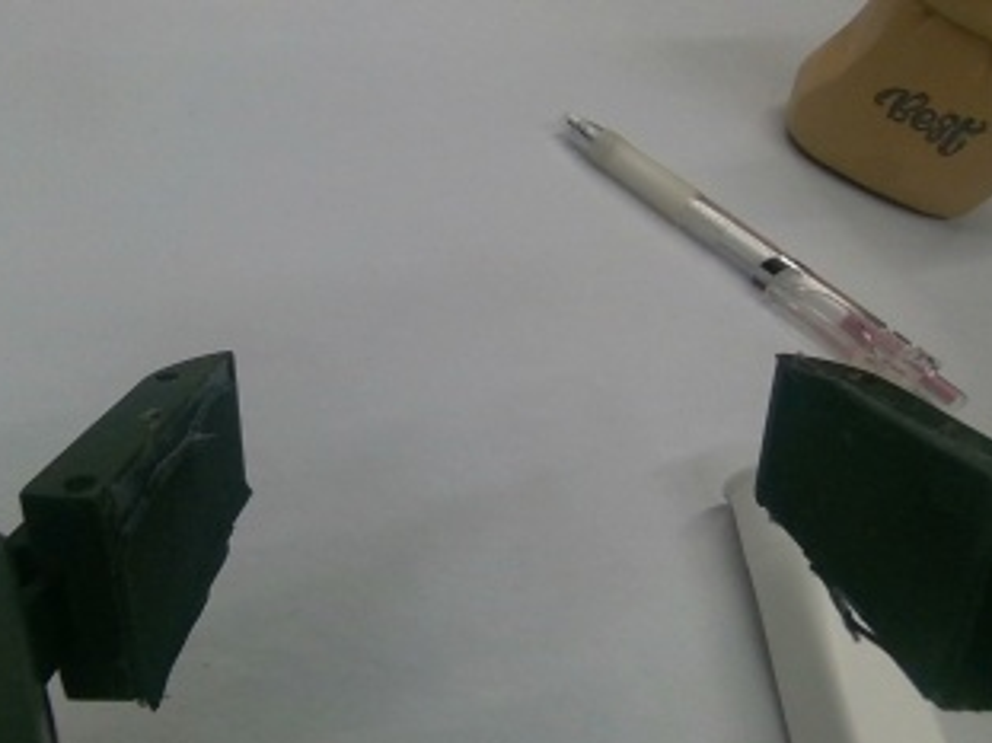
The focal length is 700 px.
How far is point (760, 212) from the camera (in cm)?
24.1
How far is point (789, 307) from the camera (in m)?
0.210
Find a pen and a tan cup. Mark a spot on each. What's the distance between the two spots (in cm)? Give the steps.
Pen: pixel (821, 310), depth ~ 20.7 cm
Tan cup: pixel (945, 84), depth ~ 22.3 cm
Gap across the image ~ 9.0 cm
Depth gap = 22.3 - 20.7 = 1.6 cm
Distance = sqrt(gap across the image**2 + depth gap**2) = sqrt(9.0**2 + 1.6**2) = 9.1 cm
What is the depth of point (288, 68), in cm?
24.0
